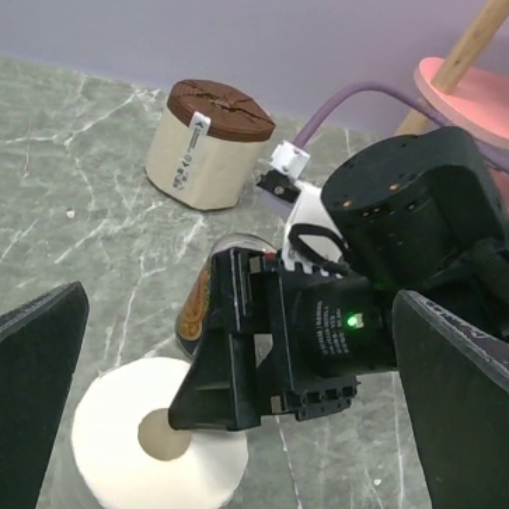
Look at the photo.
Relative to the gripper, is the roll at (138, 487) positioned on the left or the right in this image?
left

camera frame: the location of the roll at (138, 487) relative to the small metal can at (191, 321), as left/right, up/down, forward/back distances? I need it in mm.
10 to the left / 69 down / 171 back

